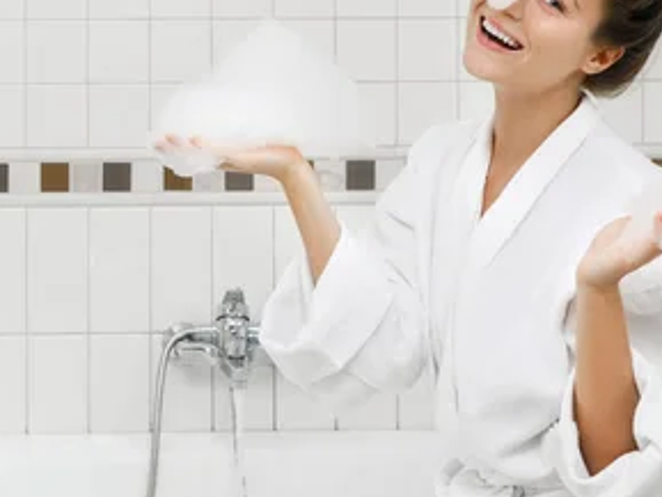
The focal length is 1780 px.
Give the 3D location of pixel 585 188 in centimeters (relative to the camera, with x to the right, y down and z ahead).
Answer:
(29, -7, 208)

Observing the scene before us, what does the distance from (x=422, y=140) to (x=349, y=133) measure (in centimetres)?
25

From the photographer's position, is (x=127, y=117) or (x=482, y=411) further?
(x=127, y=117)

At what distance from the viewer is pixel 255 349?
9.49 ft

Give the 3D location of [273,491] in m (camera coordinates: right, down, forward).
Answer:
(-0.09, 0.39, 2.91)

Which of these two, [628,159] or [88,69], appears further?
[88,69]

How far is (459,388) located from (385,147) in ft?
3.09

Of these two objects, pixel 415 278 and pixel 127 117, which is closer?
pixel 415 278

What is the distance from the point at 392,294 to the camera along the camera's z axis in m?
2.18

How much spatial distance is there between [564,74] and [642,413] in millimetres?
455

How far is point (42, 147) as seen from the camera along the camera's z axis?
290 cm

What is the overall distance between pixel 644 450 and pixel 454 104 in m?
1.20

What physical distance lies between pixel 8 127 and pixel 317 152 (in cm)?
71

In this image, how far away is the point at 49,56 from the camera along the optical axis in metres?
2.89

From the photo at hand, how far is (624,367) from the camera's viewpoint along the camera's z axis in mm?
1865

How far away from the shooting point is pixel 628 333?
197 cm

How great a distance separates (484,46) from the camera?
212cm

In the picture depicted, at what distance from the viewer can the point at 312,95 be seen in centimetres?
244

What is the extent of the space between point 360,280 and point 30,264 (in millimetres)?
953

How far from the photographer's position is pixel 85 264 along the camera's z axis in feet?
9.63

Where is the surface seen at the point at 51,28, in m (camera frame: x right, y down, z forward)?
(-0.46, -0.36, 2.88)
